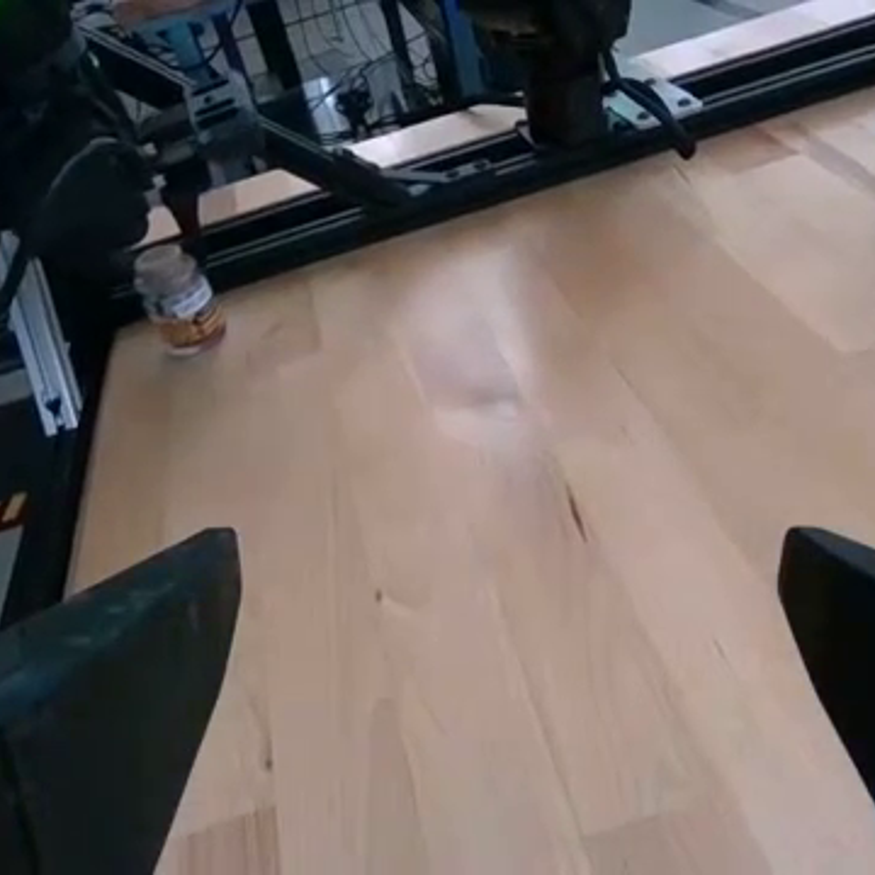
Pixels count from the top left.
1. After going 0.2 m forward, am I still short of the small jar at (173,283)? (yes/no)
Yes.
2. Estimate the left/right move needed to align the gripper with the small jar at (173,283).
0.171 m left.
